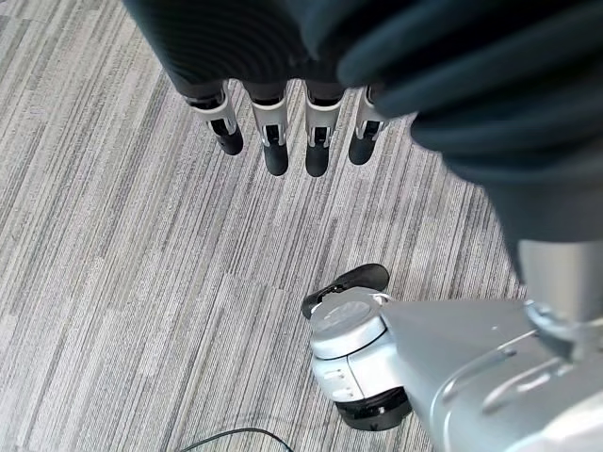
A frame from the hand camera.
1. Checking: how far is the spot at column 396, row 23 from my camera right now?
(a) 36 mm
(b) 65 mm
b
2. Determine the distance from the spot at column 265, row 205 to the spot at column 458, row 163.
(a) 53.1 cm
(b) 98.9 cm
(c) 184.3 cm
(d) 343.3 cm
a
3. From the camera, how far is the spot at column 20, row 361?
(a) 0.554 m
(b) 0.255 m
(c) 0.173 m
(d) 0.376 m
a
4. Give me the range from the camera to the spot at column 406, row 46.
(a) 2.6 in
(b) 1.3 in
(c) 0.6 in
a
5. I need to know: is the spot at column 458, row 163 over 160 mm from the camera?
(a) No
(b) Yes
a
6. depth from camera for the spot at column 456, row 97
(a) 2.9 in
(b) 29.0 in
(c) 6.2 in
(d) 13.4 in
a
